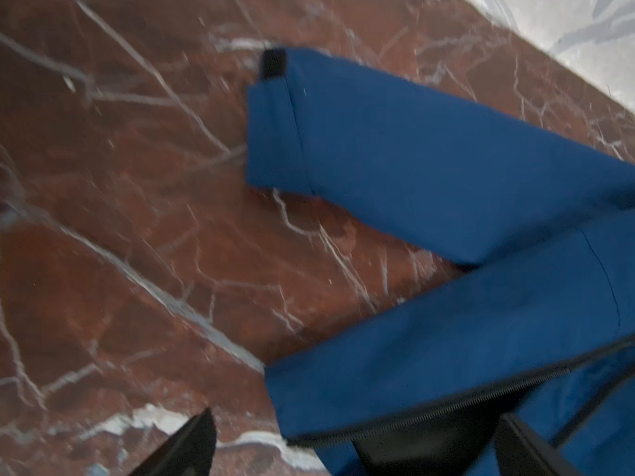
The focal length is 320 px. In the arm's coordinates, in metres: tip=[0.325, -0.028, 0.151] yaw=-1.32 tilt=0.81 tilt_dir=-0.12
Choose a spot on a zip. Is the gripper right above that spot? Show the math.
Zip: pixel (557, 369)
Where the gripper would land: (286, 392)
Error right in the image ≈ 0.187 m
Error up in the image ≈ 0.009 m
Image right, in the arm's axes = (cos(yaw), sin(yaw)) = (cos(-1.32), sin(-1.32)) = (0.248, -0.969)
Image up, in the arm's axes = (-sin(yaw), cos(yaw)) = (0.969, 0.248)
Move = error right × image right + error up × image up = 0.187 × (0.248, -0.969) + 0.009 × (0.969, 0.248) = (0.055, -0.179) m
New position = tip + move = (0.325, -0.028) + (0.055, -0.179) = (0.380, -0.207) m
Length of the move = √(0.055² + (-0.179)²) = 0.187 m
Lined up (within 0.02 m)? 0.187 ≥ 0.02, so no
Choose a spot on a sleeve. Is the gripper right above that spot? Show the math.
Sleeve: pixel (448, 174)
Where the gripper would land: (286, 392)
Error right in the image ≈ 0.138 m
Error up in the image ≈ 0.167 m
Image right, in the arm's axes = (cos(yaw), sin(yaw)) = (cos(-1.32), sin(-1.32)) = (0.248, -0.969)
Image up, in the arm's axes = (-sin(yaw), cos(yaw)) = (0.969, 0.248)
Move = error right × image right + error up × image up = 0.138 × (0.248, -0.969) + 0.167 × (0.969, 0.248) = (0.196, -0.092) m
New position = tip + move = (0.325, -0.028) + (0.196, -0.092) = (0.521, -0.120) m
Length of the move = √(0.196² + (-0.092)²) = 0.217 m
Lined up (within 0.02 m)? 0.217 ≥ 0.02, so no
